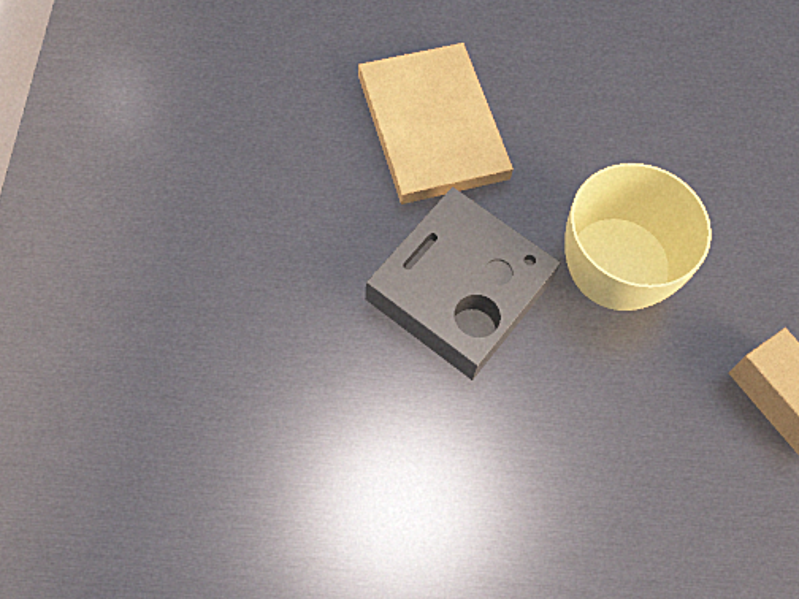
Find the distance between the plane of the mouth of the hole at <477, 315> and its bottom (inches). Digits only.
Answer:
1.3
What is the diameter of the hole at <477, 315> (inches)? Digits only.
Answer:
1.6
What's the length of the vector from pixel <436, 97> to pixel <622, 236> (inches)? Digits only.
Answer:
8.8
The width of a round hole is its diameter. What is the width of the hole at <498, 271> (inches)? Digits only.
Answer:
1.0
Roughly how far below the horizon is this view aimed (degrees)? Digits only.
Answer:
66
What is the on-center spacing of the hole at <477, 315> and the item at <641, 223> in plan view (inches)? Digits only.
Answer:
6.1
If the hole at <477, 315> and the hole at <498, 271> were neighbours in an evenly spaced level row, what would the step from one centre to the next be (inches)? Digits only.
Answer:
1.8
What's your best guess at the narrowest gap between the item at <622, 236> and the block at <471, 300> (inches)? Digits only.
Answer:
0.3
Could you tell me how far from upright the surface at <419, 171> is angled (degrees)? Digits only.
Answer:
90
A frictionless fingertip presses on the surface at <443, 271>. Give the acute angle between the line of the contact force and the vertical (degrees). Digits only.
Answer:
0
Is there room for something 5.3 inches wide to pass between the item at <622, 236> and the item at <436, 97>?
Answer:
no
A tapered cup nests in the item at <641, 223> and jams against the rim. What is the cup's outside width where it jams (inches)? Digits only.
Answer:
4.6
